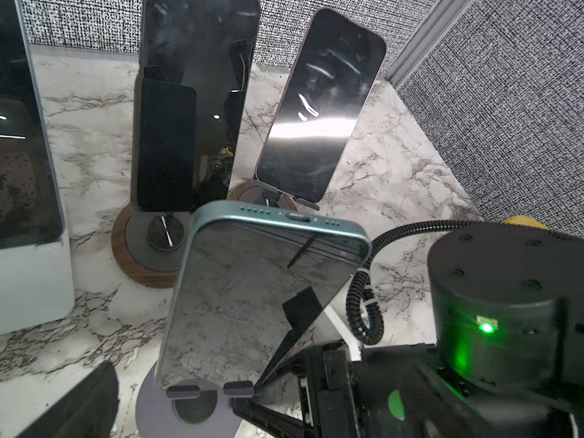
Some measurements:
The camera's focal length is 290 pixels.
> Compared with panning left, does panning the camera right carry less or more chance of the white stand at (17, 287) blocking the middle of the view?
less
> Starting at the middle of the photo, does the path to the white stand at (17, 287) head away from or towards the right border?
away from
